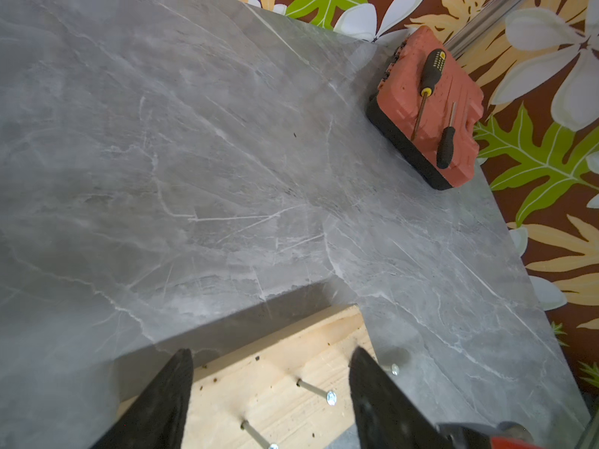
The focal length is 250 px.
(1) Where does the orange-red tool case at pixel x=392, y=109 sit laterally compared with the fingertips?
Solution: Should be 18.2 centimetres right.
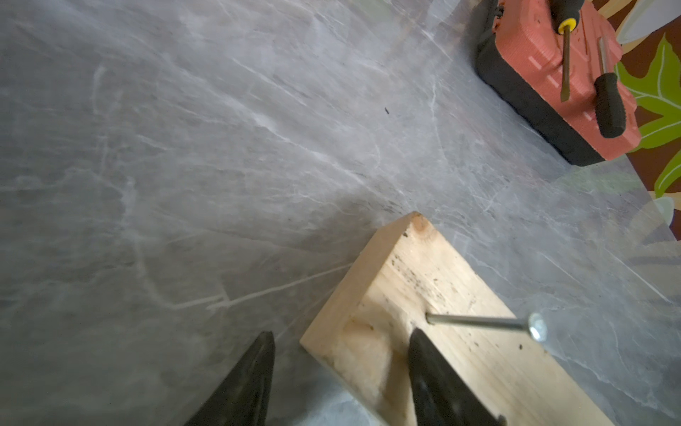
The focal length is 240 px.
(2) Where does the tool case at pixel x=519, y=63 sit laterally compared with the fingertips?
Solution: Should be 18.2 centimetres right.
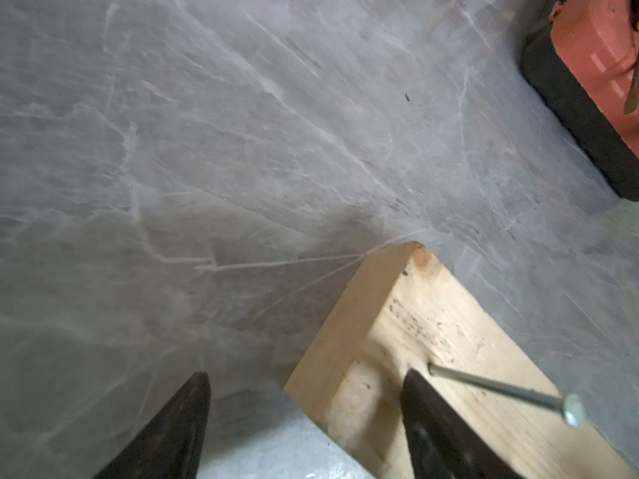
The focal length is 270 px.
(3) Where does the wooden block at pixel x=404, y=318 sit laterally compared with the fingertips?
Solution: Should be 3.9 centimetres right.
